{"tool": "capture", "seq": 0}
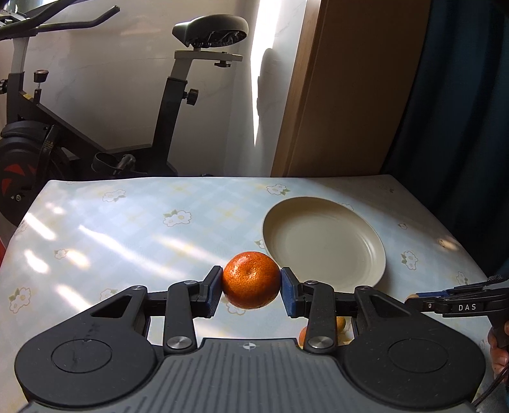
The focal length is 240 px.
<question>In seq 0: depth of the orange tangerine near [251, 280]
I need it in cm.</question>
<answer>13.1 centimetres.</answer>
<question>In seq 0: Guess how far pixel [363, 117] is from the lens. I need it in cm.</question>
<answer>51.8 centimetres.</answer>
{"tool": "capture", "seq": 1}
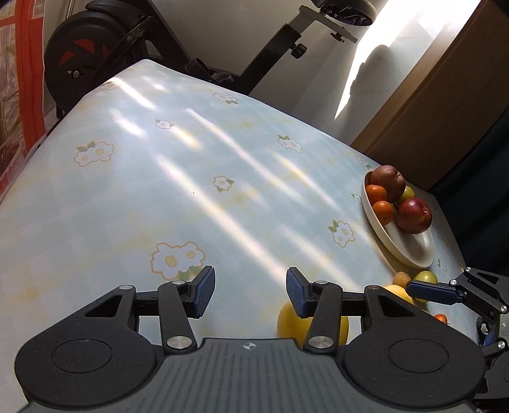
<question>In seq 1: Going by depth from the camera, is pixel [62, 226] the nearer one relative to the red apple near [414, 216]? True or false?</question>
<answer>True.</answer>
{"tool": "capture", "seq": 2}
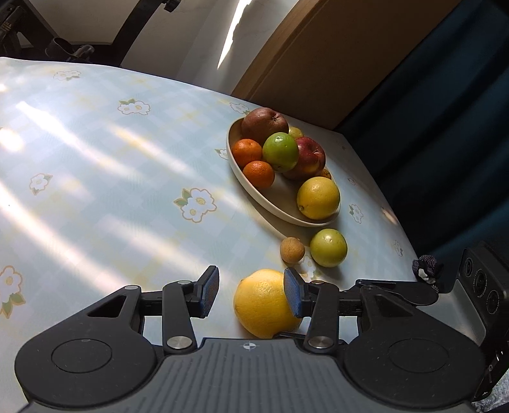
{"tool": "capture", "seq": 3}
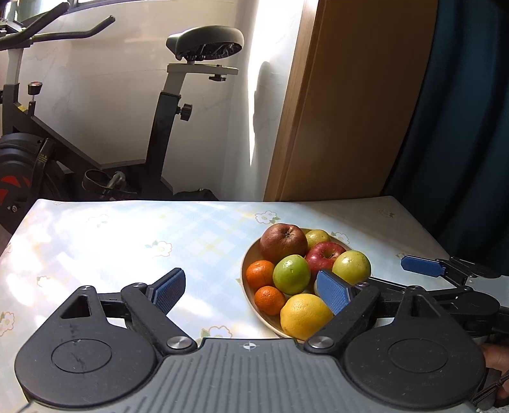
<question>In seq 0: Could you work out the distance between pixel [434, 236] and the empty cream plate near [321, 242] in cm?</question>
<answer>31.0 centimetres.</answer>
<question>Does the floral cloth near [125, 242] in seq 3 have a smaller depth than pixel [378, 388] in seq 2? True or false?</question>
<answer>False.</answer>
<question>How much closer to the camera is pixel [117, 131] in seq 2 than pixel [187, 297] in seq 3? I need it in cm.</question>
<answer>4.4 centimetres.</answer>
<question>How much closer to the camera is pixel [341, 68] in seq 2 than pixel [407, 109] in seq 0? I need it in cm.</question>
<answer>7.2 centimetres.</answer>
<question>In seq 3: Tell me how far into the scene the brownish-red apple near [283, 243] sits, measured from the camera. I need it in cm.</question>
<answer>30.1 centimetres.</answer>
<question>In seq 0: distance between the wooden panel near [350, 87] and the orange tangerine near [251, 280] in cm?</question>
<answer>49.6 centimetres.</answer>
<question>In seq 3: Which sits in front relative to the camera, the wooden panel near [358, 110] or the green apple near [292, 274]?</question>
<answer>The green apple.</answer>
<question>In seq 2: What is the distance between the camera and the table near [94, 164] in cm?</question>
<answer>19.7 centimetres.</answer>
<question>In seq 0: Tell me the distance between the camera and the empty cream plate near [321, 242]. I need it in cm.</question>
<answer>36.4 centimetres.</answer>
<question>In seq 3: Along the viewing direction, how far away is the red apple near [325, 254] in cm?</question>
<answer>28.6 centimetres.</answer>
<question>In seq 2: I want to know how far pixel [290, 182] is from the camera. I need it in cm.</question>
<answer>34.2 centimetres.</answer>
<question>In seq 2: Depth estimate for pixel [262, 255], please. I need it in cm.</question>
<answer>24.8 centimetres.</answer>
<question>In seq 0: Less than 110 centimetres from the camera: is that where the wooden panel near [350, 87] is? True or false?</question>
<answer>True.</answer>
